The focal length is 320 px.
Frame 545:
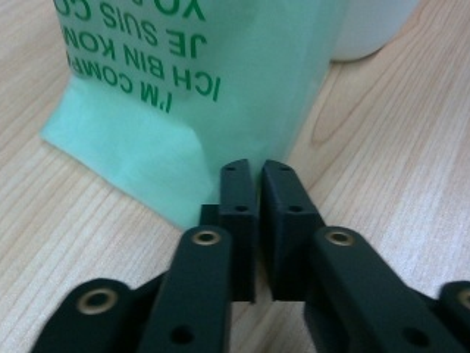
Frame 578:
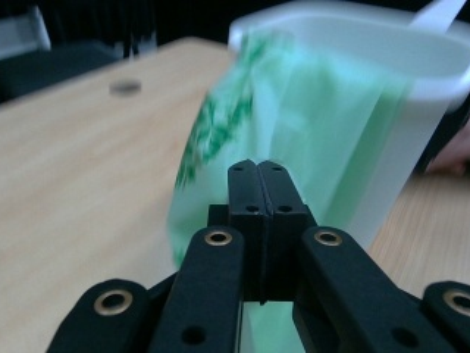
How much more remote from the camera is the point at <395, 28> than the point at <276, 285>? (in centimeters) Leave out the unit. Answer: 14.1
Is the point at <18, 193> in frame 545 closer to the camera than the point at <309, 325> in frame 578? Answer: Nope.
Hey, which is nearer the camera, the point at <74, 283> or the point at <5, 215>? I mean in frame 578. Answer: point at <74, 283>
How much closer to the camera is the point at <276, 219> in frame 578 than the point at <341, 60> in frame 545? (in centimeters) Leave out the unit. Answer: 6.7
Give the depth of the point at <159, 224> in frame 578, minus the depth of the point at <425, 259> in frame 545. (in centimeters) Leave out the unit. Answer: 17.4
